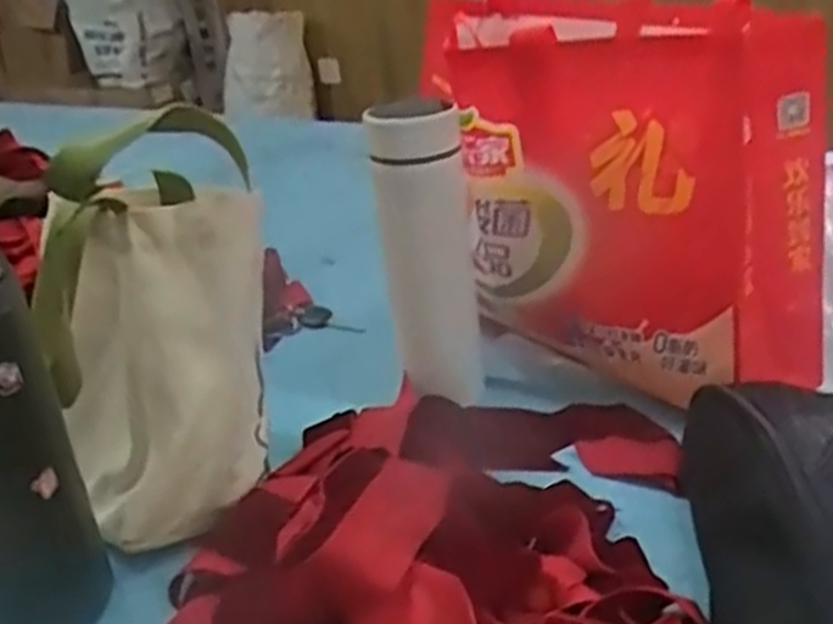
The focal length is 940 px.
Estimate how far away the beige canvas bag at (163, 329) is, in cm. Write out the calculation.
Edge pixels: (147, 115), (161, 548)
Actual span ≈ 27.1 cm
Span in pixels = √((161 − 147)² + (548 − 115)²) = 433 px
Distance = focal length × actual span ÷ span in pixels = 940 × 27.1 ÷ 433 = 58.8 cm
